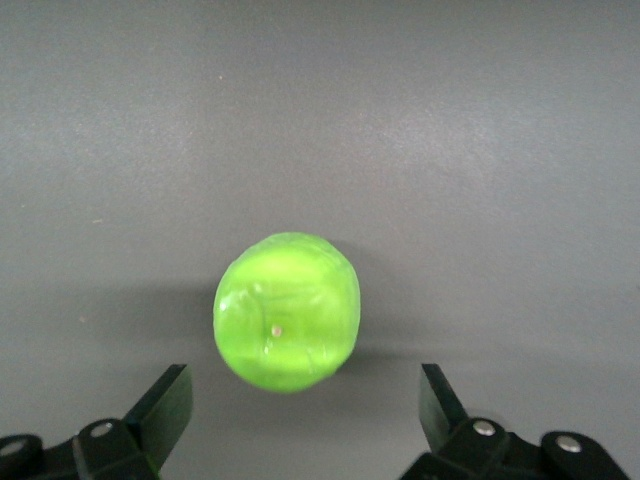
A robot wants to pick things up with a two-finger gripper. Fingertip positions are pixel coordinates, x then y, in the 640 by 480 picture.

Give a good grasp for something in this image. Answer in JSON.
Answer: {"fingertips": [[214, 254], [369, 359]]}

